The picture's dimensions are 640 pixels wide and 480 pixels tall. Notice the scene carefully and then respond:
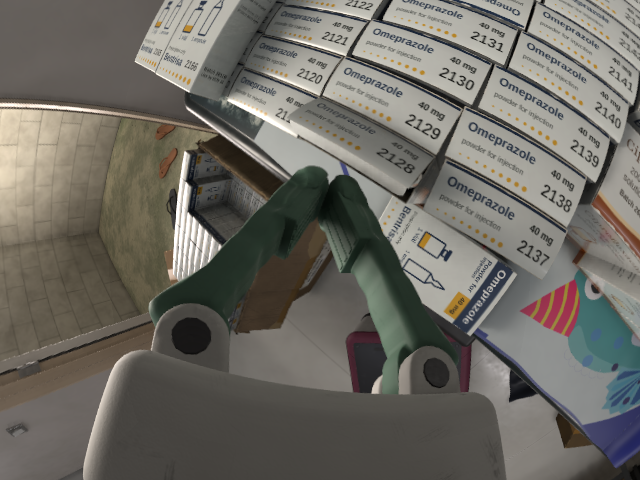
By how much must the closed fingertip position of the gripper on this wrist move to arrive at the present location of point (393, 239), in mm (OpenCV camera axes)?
(57, 23, 76)

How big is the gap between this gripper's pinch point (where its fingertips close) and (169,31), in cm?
18.3

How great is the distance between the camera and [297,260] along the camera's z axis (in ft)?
1.868

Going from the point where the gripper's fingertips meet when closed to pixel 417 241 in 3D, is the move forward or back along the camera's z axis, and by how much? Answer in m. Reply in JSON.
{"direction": "forward", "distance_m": 0.068}

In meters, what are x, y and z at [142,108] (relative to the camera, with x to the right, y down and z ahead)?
(-0.325, -0.241, 0.378)

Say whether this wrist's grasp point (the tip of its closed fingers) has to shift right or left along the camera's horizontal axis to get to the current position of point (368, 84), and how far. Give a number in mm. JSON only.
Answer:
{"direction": "right", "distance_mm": 21}

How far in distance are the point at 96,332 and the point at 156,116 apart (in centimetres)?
90.4

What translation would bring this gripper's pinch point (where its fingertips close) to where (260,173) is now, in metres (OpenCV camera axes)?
(-0.116, -0.105, 0.365)

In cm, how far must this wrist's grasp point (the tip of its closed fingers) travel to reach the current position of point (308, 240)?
40.8

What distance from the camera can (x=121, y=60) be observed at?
282 mm

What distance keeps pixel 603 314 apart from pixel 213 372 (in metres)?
0.305

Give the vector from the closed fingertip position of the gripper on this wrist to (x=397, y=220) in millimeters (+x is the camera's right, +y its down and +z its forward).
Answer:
(60, 8, 73)

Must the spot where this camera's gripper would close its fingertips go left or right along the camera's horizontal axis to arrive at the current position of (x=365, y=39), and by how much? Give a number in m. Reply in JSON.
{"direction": "right", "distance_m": 0.021}

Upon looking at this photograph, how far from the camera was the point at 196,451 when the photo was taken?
2.8cm

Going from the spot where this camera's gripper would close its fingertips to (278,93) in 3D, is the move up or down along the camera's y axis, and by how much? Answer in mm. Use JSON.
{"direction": "up", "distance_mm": 58}

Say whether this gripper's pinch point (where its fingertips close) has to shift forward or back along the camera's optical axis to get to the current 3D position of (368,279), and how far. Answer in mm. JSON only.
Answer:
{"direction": "back", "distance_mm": 33}

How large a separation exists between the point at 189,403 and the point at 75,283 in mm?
2767

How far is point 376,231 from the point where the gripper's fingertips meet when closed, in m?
0.039

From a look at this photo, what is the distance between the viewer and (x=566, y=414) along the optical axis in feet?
0.523

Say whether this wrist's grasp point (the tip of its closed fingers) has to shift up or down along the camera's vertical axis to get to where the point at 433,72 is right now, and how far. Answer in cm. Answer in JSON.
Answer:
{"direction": "up", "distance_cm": 5.1}
